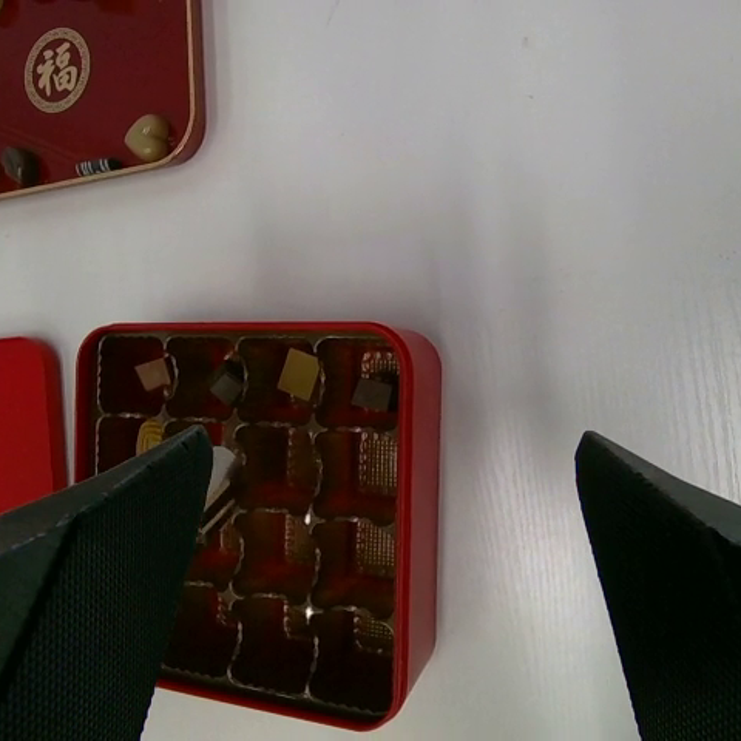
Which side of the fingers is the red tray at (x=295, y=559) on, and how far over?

5.6 centimeters left

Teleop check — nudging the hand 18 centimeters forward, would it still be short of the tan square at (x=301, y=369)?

No

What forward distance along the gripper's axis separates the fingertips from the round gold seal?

32.2 centimeters

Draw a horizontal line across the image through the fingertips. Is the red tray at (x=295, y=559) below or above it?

Below

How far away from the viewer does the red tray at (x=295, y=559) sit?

32.9 centimeters

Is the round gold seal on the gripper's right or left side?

Left

